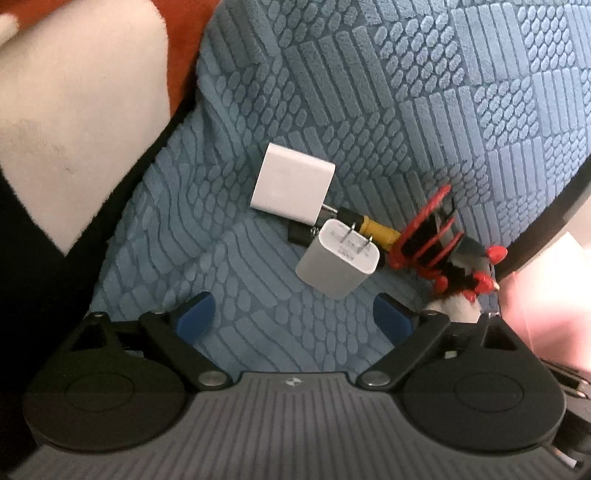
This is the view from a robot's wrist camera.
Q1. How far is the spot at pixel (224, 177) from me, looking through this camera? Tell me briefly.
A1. Around 18.5 cm.

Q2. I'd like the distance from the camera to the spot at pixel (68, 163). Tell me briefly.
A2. Roughly 9.4 cm.

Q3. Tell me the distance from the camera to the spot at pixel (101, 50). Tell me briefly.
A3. Depth: 8.2 cm.

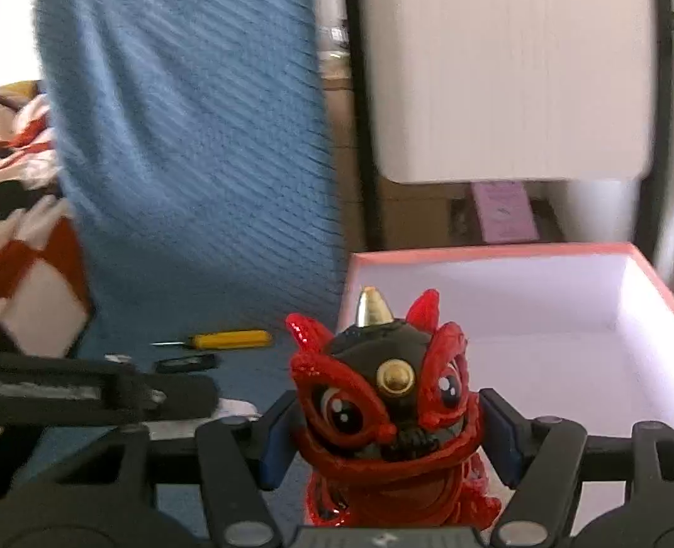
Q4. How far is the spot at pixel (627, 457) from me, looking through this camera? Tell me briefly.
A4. Around 7.2 cm.

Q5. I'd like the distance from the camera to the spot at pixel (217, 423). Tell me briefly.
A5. Roughly 9.4 cm.

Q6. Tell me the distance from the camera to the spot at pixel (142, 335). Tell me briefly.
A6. Depth: 58.8 cm.

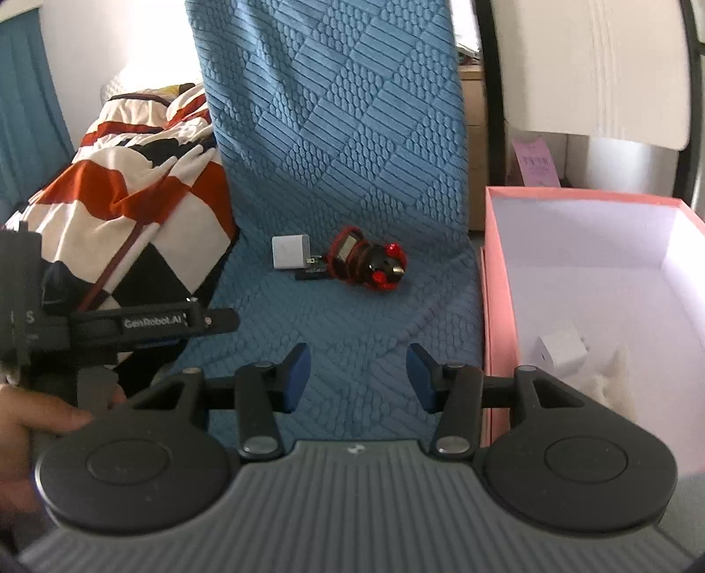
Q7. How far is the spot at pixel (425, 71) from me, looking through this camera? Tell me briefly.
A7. Around 32.3 cm.

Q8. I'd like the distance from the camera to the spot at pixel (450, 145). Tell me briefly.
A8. Roughly 36.6 cm.

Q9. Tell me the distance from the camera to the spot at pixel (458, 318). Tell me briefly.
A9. Depth: 36.8 cm.

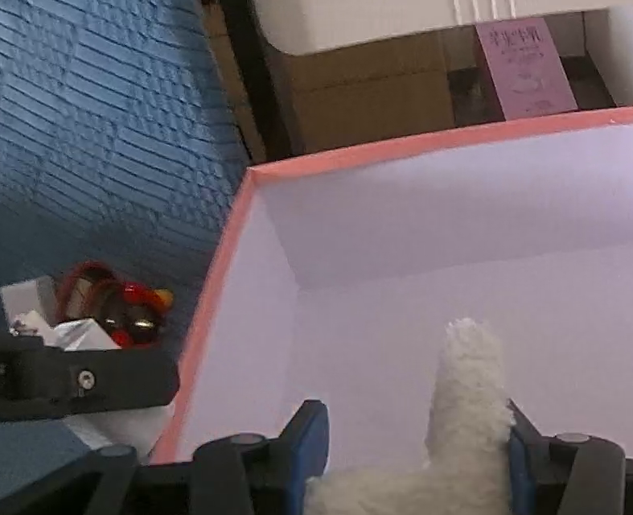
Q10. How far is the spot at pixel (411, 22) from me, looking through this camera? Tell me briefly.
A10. Around 37.6 cm.

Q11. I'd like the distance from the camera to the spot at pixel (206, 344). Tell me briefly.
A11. Roughly 30.9 cm.

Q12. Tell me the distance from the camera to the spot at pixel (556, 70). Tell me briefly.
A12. Depth: 115.5 cm.

